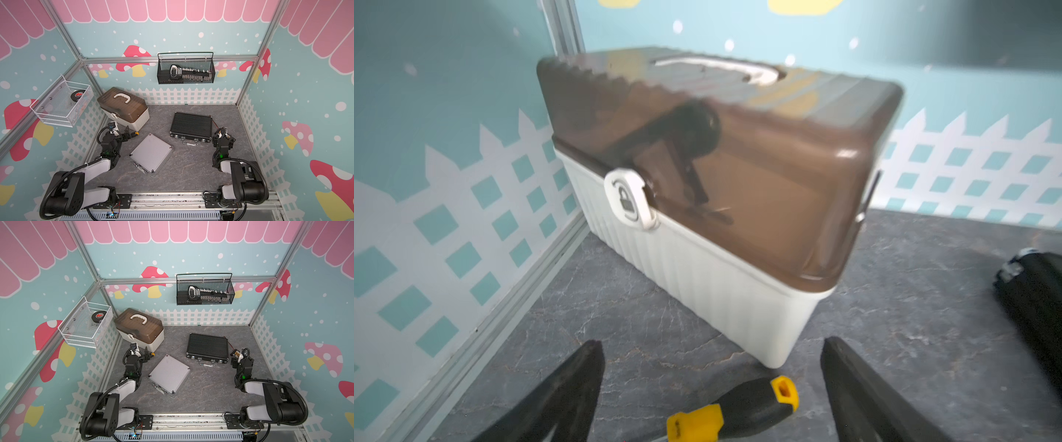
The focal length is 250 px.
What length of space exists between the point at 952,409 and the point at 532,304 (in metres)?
0.431

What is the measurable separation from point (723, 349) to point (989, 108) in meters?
0.518

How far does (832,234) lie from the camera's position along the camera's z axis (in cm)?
13.1

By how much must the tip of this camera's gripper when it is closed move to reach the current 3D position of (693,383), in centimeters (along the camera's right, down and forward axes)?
(-1.7, 9.6, 13.3)

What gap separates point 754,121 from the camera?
12.8 cm

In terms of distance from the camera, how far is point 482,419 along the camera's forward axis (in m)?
0.205

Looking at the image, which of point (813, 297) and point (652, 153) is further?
point (652, 153)

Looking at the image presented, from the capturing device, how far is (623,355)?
0.245 meters

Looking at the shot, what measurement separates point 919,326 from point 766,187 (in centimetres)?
28.6

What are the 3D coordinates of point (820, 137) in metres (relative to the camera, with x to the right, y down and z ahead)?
(0.050, -0.033, 0.115)

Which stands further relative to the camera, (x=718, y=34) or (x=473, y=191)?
(x=718, y=34)

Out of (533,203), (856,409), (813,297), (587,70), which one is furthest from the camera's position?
(533,203)

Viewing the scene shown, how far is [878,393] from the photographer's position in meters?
0.063

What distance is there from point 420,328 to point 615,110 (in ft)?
0.966

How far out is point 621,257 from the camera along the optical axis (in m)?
0.343

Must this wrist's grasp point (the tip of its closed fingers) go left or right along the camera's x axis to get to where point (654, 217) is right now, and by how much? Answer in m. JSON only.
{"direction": "left", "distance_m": 0.047}

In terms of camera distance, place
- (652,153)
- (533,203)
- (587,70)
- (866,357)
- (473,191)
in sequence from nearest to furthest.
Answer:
(652,153) < (587,70) < (866,357) < (473,191) < (533,203)

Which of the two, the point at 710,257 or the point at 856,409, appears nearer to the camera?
the point at 856,409

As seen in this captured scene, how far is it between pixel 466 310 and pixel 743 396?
33.3cm

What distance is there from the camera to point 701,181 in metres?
0.163

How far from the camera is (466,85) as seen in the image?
0.271 metres

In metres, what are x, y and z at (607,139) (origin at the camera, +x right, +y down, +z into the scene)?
(-0.089, -0.060, 0.210)

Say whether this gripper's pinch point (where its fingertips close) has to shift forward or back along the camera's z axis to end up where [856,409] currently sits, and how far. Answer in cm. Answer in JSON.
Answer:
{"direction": "back", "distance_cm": 2.3}

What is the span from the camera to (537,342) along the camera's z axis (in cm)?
25.3

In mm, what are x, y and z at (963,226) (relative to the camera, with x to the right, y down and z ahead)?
(428, 20, 420)

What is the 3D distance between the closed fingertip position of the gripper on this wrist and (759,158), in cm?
9.0

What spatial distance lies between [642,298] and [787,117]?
252mm
